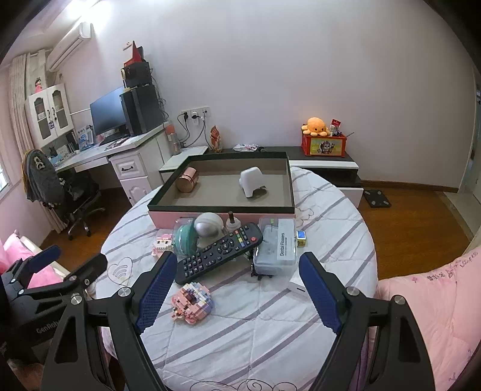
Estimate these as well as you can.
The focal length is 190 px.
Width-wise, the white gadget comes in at 0.054 metres.
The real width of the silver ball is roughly 0.047 metres.
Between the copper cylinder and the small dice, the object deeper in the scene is the copper cylinder.
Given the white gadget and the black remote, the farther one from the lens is the white gadget.
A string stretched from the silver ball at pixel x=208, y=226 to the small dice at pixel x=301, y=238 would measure 0.153 metres.
